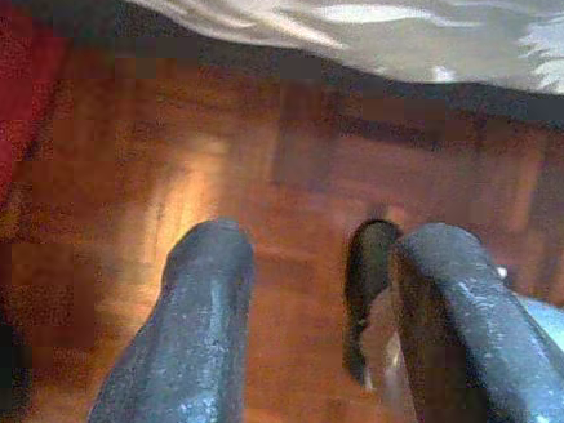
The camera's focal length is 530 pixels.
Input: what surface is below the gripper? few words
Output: Reddish-brown wood parquet floor
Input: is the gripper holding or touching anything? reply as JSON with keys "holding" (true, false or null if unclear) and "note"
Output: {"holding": null, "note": "Fingers are open with nothing clamped between them; a dark elongated object is right by the right finger, but contact can't be confirmed."}
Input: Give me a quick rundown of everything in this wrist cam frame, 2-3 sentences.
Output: Two dark grey gripper fingers reach in from the bottom, over a reddish-brown wooden floor. Near the right finger there's a dark elongated object with something pale and translucent-looking beside it. A shiny whitish material runs along the top, something red is at the upper left, and the image is a bit blurry.
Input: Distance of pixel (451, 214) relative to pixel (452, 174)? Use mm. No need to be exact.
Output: 51
